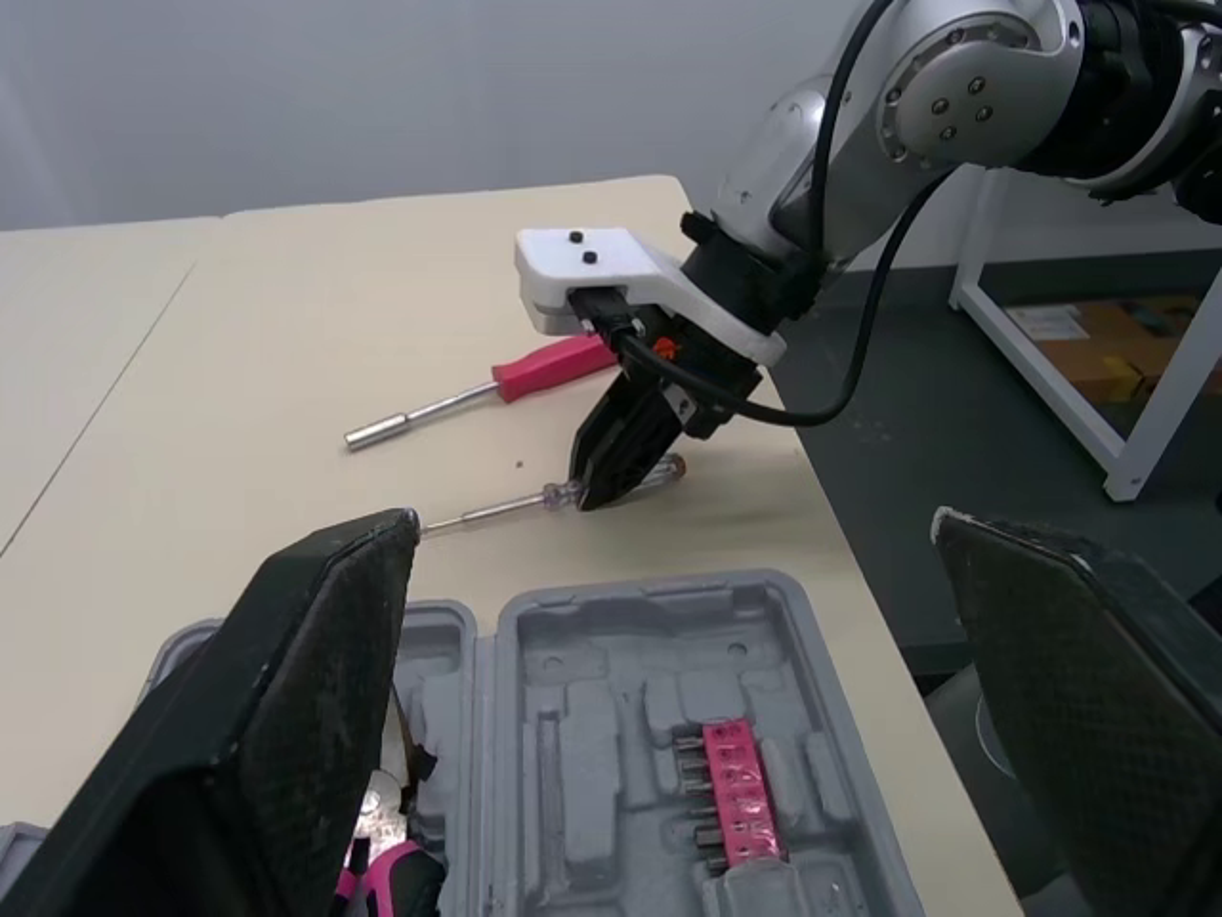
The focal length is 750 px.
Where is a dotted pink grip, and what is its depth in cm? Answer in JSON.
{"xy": [739, 791], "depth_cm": 23.5}
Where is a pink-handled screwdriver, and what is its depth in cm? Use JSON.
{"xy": [569, 358], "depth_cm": 42.2}
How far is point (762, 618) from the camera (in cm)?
29.4
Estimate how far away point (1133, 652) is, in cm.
6.6
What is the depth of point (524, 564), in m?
0.327
